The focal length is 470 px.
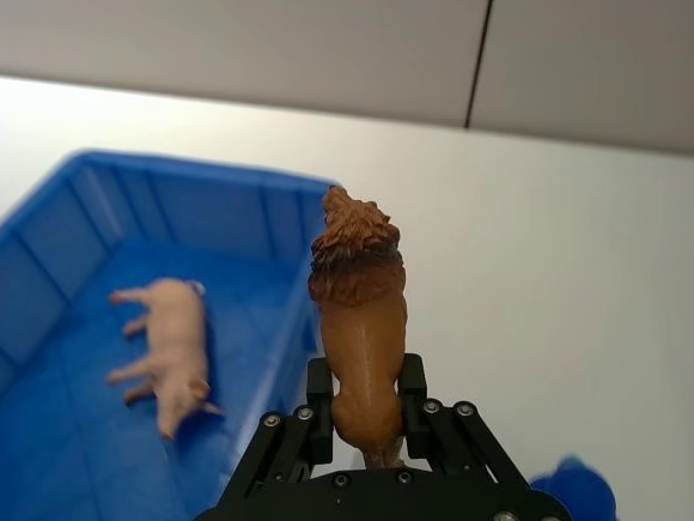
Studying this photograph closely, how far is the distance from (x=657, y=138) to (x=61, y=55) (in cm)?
57.0

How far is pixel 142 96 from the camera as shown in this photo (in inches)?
18.34

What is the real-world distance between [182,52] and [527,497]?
0.462 metres

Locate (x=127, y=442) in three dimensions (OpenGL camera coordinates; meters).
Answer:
(-0.111, -0.092, -0.239)

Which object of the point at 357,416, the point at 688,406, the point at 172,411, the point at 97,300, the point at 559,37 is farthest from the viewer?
the point at 559,37

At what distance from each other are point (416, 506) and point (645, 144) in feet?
1.382

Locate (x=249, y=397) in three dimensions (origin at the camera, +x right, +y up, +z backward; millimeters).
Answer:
(-53, -74, -257)

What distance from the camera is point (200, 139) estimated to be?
42.3 centimetres

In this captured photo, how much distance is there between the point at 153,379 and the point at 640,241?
33.2 centimetres

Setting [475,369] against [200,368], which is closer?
[200,368]

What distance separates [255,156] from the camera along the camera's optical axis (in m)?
0.406

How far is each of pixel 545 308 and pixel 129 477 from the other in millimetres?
253

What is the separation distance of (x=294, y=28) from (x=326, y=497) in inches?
15.40

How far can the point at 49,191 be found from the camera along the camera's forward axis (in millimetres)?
271

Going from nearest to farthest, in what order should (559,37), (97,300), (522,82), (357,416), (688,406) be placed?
(357,416) < (688,406) < (97,300) < (559,37) < (522,82)

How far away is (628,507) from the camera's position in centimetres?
22.3

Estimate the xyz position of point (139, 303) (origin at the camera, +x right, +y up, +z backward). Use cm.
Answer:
(-13.0, -2.7, -29.5)

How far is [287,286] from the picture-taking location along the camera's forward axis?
30.9 cm

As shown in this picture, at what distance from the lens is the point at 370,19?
382 millimetres

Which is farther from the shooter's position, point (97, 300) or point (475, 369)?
point (97, 300)

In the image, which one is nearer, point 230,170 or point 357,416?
point 357,416

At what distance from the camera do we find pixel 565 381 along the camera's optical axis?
26.6 centimetres

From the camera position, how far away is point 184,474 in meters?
0.229
